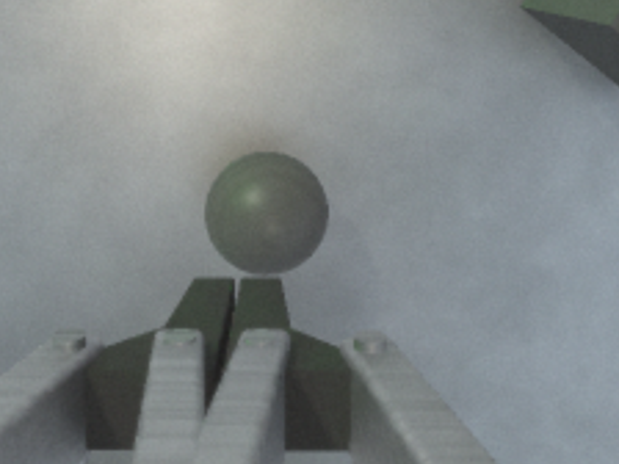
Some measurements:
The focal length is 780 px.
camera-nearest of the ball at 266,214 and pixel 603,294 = ball at 266,214
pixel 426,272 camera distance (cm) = 30
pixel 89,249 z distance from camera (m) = 0.27
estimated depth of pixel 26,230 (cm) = 26
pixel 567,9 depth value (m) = 0.24
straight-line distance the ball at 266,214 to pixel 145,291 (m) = 0.07
